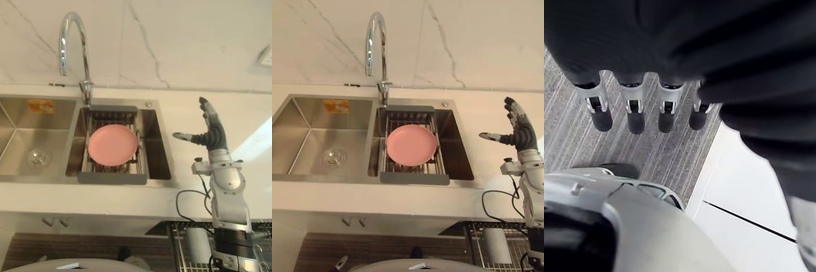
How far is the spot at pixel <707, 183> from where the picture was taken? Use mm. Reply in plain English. About 550 mm from the camera.
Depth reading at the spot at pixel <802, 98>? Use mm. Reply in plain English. Looks like 61 mm.
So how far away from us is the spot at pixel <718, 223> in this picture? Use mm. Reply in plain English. Close to 434 mm.
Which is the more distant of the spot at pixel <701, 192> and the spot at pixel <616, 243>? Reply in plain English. The spot at pixel <701, 192>.
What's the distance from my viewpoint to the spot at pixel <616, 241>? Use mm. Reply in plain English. It's 72 mm away.
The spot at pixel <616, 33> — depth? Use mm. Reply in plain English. It's 68 mm away.
